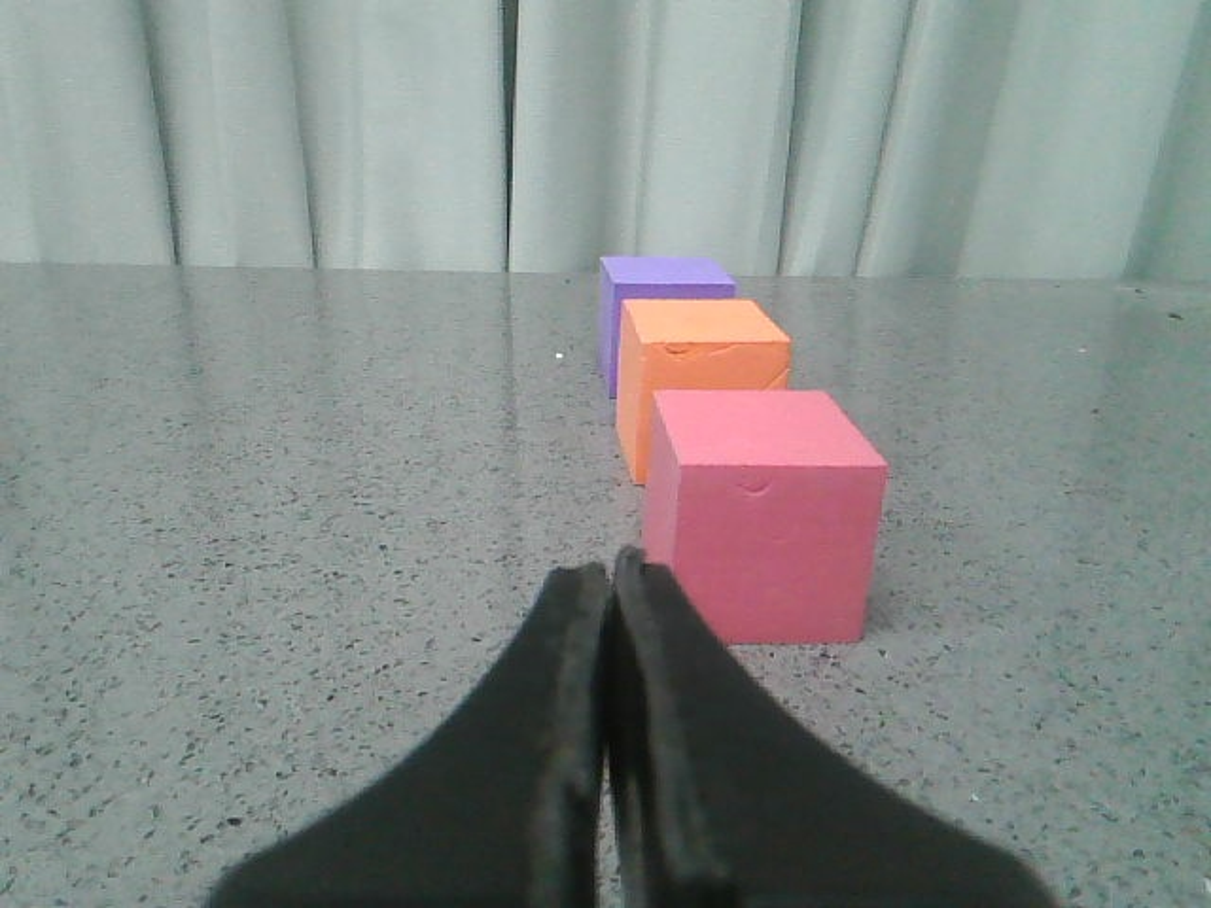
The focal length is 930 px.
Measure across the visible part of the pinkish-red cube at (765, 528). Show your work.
True size ~ 8.0 cm
Edge pixels: (765, 390), (765, 642)
Apparent size = 642 - 390 = 252 px
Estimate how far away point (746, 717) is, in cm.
8.0
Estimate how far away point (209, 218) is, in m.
0.67
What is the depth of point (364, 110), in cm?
66.3
